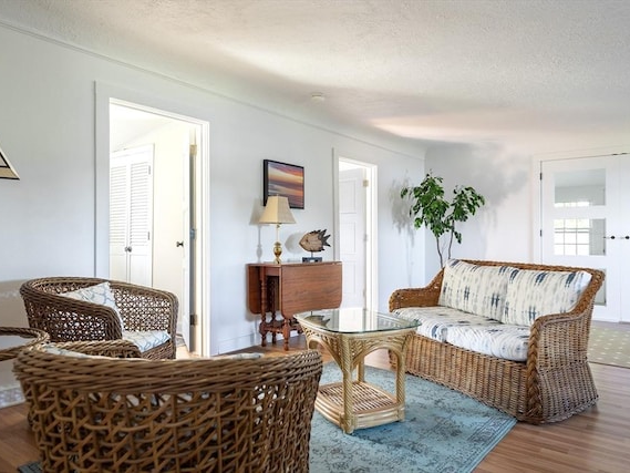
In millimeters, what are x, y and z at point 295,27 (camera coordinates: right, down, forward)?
(-114, -1192, 2691)

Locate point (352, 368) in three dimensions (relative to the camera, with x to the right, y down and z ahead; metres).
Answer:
(0.17, 0.60, 2.17)

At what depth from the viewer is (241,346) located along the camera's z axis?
3.86m

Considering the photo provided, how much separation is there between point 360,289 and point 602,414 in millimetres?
3282

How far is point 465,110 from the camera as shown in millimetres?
4505

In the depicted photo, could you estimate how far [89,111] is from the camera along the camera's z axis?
2869 mm

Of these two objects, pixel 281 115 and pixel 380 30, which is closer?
pixel 380 30

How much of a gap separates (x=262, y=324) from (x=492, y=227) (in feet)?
12.2

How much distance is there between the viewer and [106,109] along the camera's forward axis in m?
2.96

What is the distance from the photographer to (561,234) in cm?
582

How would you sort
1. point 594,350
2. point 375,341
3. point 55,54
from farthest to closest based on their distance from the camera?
point 594,350, point 55,54, point 375,341

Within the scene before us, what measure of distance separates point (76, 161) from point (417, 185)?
4608 mm

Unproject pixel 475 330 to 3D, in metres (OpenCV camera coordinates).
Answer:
(0.89, 0.52, 2.66)

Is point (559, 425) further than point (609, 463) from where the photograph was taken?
Yes

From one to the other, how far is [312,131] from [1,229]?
9.53ft

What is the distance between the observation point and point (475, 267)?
337cm

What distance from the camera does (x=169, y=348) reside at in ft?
8.17

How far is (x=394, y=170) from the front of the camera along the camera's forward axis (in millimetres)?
5972

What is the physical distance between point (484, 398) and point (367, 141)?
3.48 m

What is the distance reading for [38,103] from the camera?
8.65ft

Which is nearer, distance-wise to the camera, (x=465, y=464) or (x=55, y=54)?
(x=465, y=464)

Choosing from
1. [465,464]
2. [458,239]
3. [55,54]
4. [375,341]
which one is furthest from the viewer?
[458,239]

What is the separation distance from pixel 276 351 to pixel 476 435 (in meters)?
1.87
